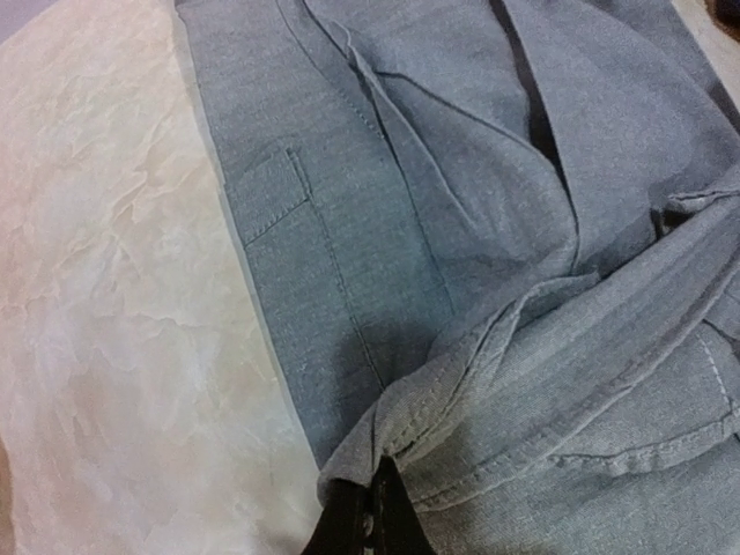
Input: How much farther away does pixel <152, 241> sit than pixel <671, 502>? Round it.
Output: 6 centimetres
